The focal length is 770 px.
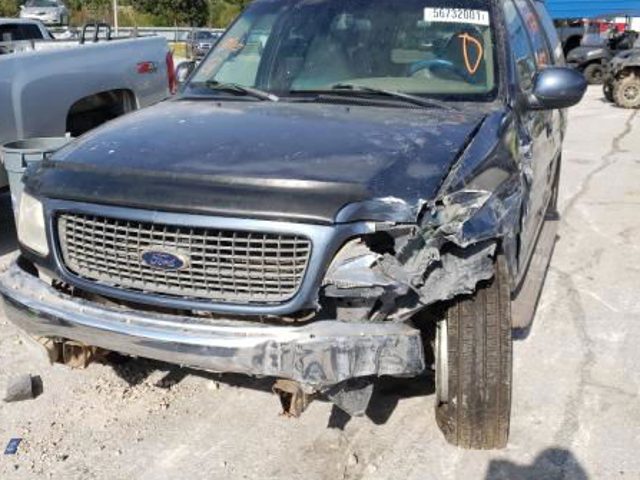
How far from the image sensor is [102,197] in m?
2.85

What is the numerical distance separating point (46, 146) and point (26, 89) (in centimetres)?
77

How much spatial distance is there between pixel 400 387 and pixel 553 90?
160 cm

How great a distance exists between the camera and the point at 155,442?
331 centimetres

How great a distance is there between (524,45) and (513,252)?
62.8 inches

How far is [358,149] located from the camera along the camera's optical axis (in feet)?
9.87

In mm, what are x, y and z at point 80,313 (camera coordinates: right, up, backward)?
(-911, -278, -2915)

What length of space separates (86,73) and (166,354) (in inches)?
157

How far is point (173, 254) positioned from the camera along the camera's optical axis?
274 centimetres

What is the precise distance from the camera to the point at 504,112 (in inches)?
140

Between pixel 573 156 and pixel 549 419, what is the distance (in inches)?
274

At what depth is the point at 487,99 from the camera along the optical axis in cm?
366

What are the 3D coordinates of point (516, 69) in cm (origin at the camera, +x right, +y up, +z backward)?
(98, 86, -386)

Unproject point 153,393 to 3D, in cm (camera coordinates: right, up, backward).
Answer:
(-80, -74, -369)

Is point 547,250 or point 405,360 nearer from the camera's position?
point 405,360

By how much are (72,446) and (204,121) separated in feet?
5.03

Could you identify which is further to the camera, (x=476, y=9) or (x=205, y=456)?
(x=476, y=9)

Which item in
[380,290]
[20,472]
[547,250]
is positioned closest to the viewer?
[380,290]

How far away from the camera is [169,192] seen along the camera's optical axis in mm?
2741

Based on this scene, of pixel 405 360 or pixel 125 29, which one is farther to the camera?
pixel 125 29

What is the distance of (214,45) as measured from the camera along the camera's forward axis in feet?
14.9

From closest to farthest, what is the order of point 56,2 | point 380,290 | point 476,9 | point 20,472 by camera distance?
point 380,290
point 20,472
point 476,9
point 56,2

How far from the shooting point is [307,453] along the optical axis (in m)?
3.23
